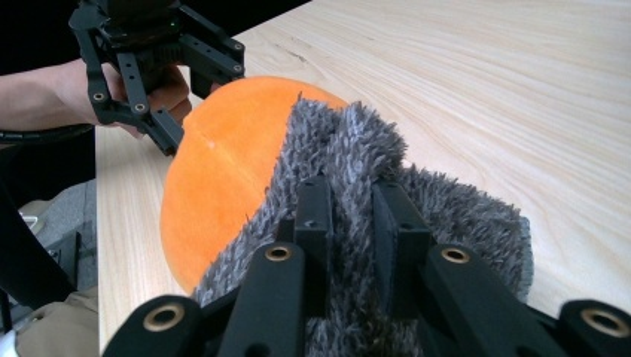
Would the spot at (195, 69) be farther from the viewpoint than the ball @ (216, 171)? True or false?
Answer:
True
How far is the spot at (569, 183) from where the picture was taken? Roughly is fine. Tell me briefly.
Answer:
19 centimeters from the camera.
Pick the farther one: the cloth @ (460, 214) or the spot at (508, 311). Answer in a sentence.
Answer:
The cloth @ (460, 214), it's more distant.
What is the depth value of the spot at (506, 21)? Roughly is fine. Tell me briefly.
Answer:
34 centimeters, roughly.
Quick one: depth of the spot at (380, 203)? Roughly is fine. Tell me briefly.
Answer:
Somewhere near 8 centimeters.
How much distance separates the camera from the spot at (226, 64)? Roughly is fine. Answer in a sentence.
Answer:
The depth is 22 centimeters.
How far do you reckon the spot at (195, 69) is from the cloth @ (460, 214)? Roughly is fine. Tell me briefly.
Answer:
Best guess: 21 centimeters.
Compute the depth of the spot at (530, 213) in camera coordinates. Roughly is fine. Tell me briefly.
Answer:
About 18 centimeters from the camera.
